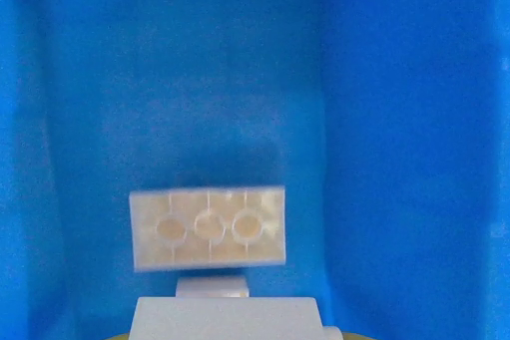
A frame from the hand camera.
**Where along the depth axis is the small cream plastic brick at (194, 227), counting from the camera? Roughly is fine.**
6 inches

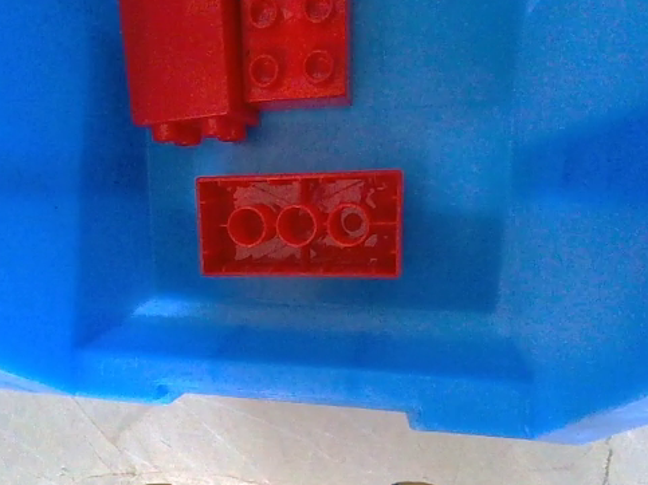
**Where along the depth axis is the red lego at (285, 224), counting from the camera? Roughly is fine.**
6 inches

